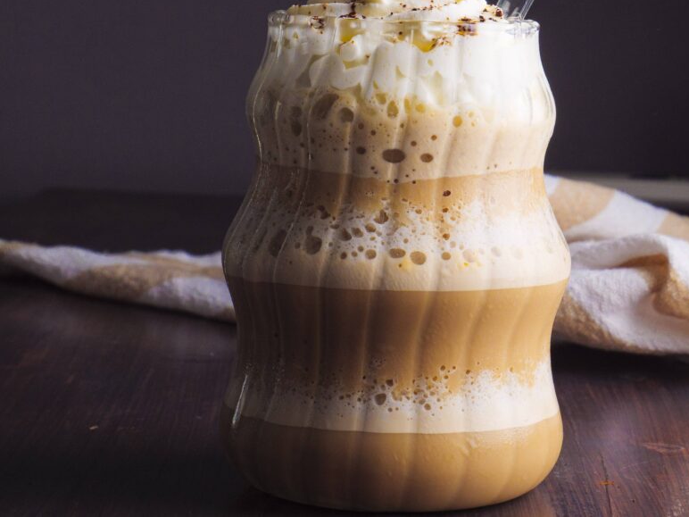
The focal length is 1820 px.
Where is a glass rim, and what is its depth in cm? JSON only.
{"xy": [487, 22], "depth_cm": 45.1}
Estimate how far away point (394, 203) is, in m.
0.447
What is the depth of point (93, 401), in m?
0.545
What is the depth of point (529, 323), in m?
0.462
